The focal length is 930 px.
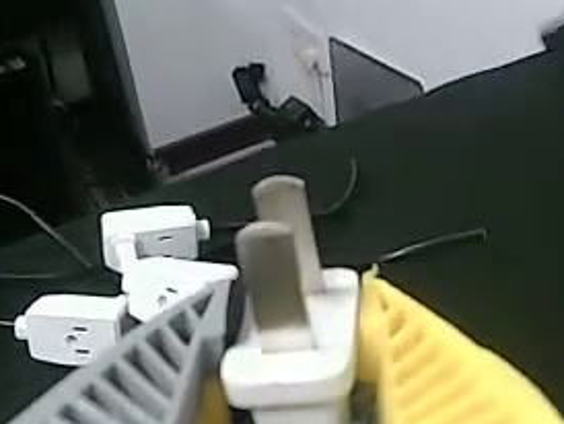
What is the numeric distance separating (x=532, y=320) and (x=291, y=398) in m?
0.347

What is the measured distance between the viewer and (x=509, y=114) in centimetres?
60.1

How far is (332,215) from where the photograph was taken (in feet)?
1.751

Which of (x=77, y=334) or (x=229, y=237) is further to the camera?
(x=229, y=237)

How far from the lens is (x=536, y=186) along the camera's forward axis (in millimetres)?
530

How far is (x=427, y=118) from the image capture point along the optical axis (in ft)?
2.001

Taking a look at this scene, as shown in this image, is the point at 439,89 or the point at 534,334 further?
the point at 439,89

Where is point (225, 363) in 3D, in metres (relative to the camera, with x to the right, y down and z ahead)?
(-0.007, 0.019, 0.119)

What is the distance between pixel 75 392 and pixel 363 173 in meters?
0.467

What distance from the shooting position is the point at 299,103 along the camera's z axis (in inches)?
64.19

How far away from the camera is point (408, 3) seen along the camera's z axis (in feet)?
4.168

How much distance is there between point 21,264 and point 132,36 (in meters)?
1.204

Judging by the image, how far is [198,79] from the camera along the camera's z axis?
1766 mm

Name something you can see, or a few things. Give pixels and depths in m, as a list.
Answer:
- white two-prong plug [283,357]: 0.120 m

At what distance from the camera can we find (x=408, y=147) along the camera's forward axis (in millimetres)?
583

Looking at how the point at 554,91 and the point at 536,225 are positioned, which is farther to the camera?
the point at 554,91

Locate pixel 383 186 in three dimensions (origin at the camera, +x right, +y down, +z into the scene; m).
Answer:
(0.060, -0.015, 0.551)

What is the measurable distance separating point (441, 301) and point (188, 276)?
0.125m
